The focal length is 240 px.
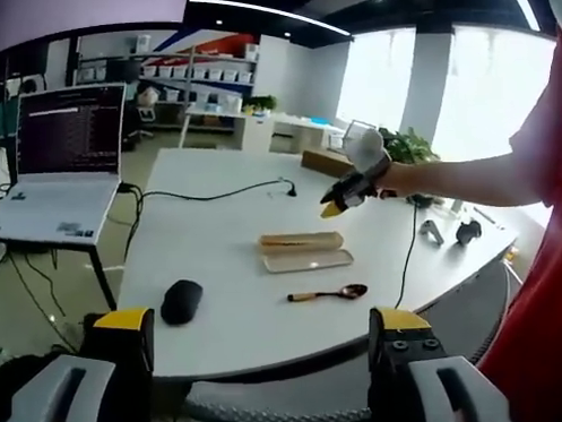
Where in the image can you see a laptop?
(59,171)

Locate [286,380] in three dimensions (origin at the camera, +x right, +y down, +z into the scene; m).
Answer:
(0.011, 0.258, 0.298)

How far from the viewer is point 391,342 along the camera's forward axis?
0.078 metres

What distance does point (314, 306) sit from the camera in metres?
0.454

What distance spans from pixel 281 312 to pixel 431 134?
2.939 m

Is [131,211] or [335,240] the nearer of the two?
[335,240]

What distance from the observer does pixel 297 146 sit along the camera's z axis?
422.9 centimetres

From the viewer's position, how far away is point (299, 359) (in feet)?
1.124

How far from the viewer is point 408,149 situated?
1087mm

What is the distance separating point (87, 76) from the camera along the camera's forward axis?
12.347 ft

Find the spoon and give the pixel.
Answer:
(327, 293)

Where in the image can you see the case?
[303,246]

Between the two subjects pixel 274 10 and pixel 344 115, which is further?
pixel 344 115

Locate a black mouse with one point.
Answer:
(181, 300)

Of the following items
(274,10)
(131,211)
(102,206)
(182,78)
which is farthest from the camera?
(182,78)

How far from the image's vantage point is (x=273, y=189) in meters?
0.941

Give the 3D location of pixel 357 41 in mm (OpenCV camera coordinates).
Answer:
(1521, -3224, 3571)

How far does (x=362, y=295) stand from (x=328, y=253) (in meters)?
0.155

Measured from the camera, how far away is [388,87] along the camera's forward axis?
3.065 metres

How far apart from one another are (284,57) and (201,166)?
17.025ft

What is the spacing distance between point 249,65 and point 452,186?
568.4 cm
